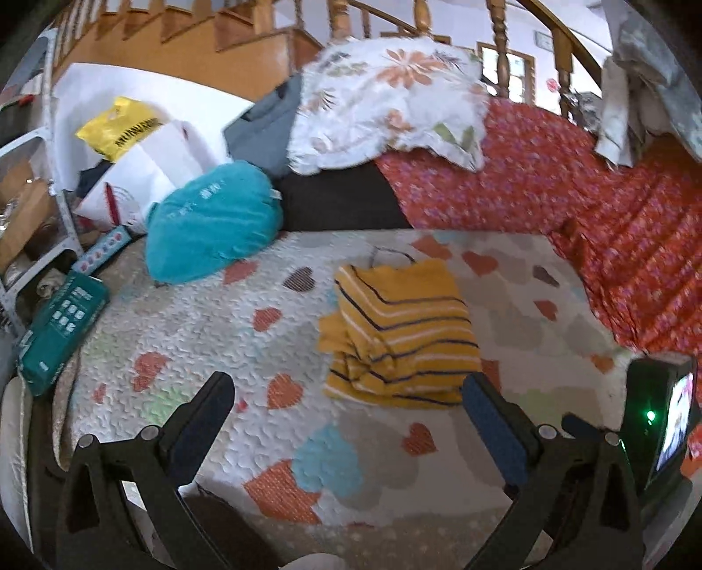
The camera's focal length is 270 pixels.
1. The surface at x=445, y=316 is it farther from camera than the surface at x=306, y=234?
(a) Yes (b) No
b
2. how far away is the quilt at pixel x=198, y=333 from the surface at x=306, y=234
(a) 68.1 centimeters (b) 22.6 centimeters (c) 39.2 centimeters (d) 13.0 centimeters
c
3. If I'm looking through this camera, how far away is the quilt at pixel x=198, y=333?
(a) 16.6 centimeters (b) 23.3 centimeters (c) 32.6 centimeters (d) 45.8 centimeters
d
4. Let me check the distance from the surface at x=453, y=138 to the surface at x=445, y=316.
(a) 63.6 centimeters (b) 21.7 centimeters (c) 37.2 centimeters (d) 12.7 centimeters
c
5. Estimate the camera's range to the surface at x=339, y=248.
(a) 103.9 centimeters (b) 40.3 centimeters (c) 64.7 centimeters
c
6. From this vantage point, how far off is the surface at x=538, y=266?
(a) 54.6 centimeters (b) 27.7 centimeters
a
7. farther from camera: the surface at x=453, y=138 or the surface at x=183, y=155?
(a) the surface at x=453, y=138 (b) the surface at x=183, y=155
b
